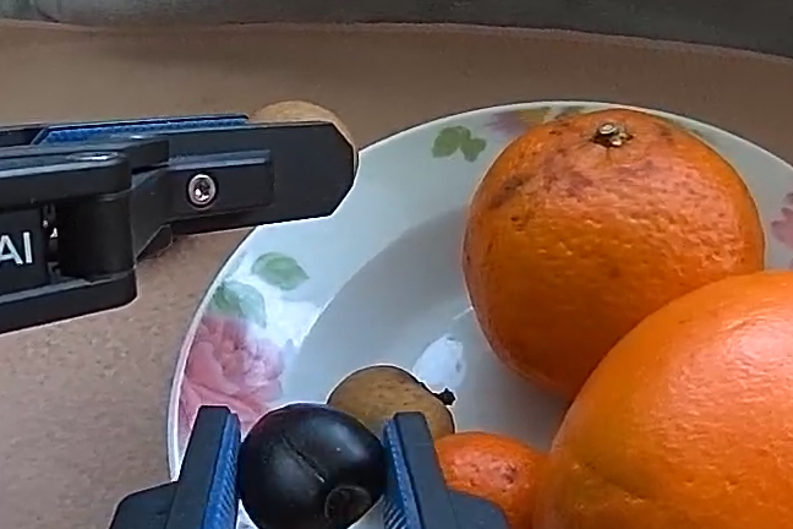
Suppose we store range-from-camera for the small brown fruit at pixel 375,394 and the dark fruit at pixel 307,465. Which gets the maximum of the two ranges, the small brown fruit at pixel 375,394 or the dark fruit at pixel 307,465?
A: the small brown fruit B: the dark fruit
A
Compared with the dark fruit at pixel 307,465, does the small brown fruit at pixel 375,394 need the focus ring turned more toward infinity?
A: yes B: no
A
